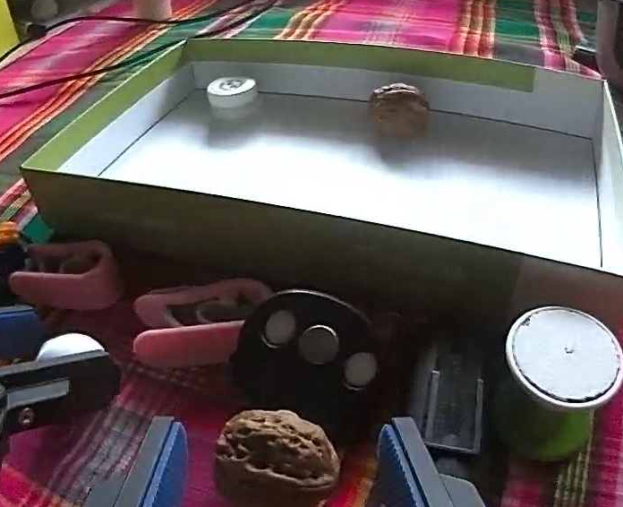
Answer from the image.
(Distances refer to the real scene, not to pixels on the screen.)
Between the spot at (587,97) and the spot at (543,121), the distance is 1.1 in.
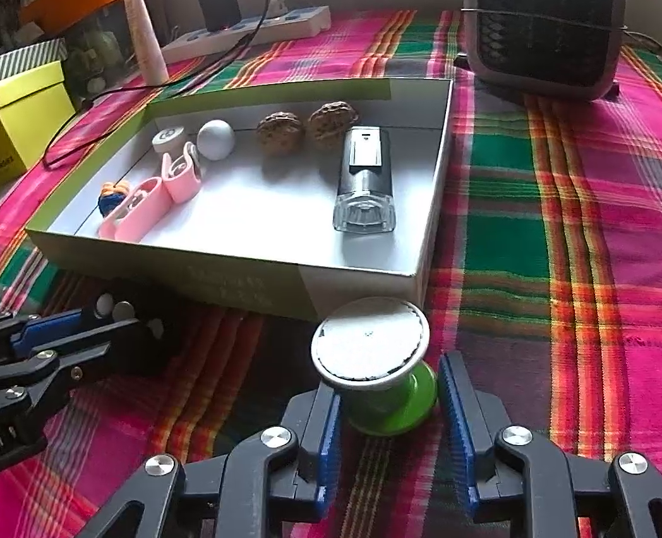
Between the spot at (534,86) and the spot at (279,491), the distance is 11.2 in.
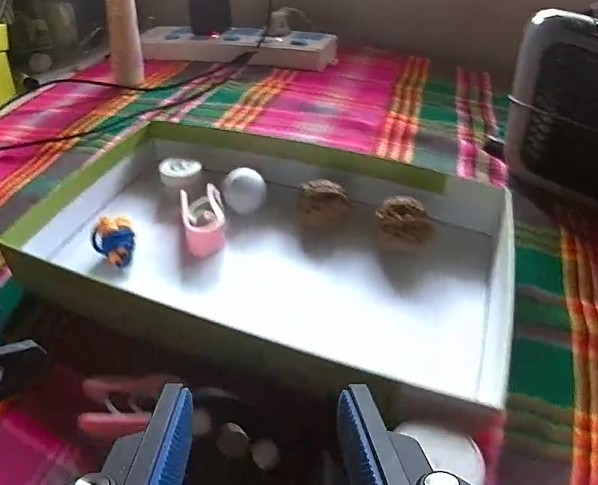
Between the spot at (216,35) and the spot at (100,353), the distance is 17.3 in.
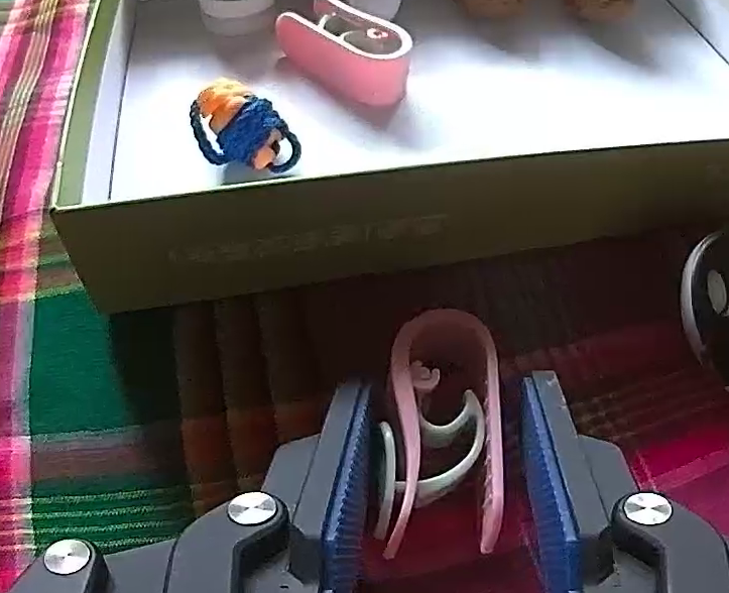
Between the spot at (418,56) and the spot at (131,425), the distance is 5.8 in.
